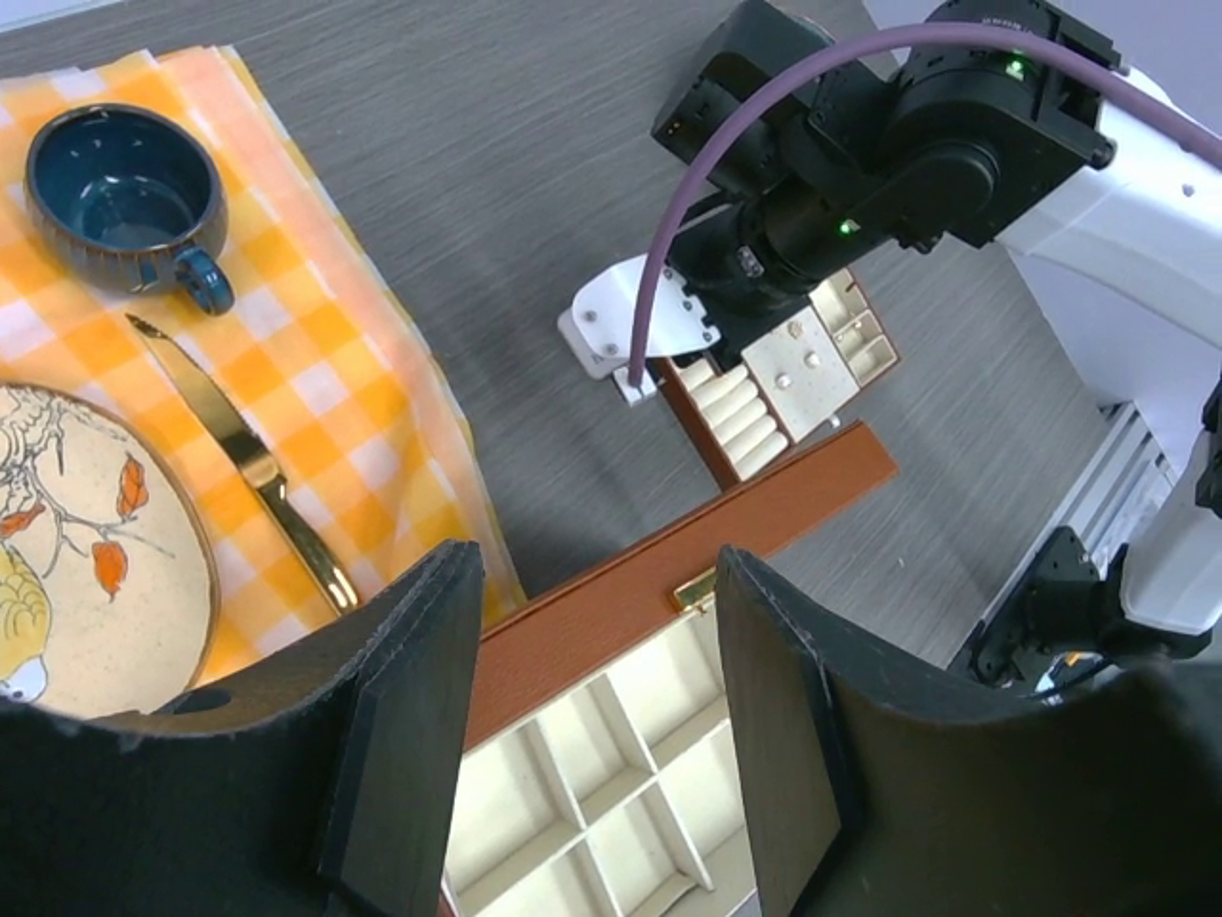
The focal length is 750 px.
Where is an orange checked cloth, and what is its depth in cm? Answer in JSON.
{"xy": [316, 354], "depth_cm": 43.3}
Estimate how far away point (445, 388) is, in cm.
43.5
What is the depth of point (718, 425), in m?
0.539
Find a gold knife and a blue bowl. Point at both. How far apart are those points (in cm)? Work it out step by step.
Gold knife: pixel (201, 392), depth ~ 40.2 cm
Blue bowl: pixel (125, 195), depth ~ 39.6 cm
Offset in the image plane ~ 11.2 cm
Depth offset = 40.2 - 39.6 = 0.6 cm
Distance = sqrt(offset in the image plane**2 + depth offset**2) = sqrt(11.2**2 + 0.6**2) = 11.2 cm
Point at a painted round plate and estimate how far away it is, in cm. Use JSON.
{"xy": [107, 574], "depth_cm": 36.4}
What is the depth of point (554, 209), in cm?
53.0
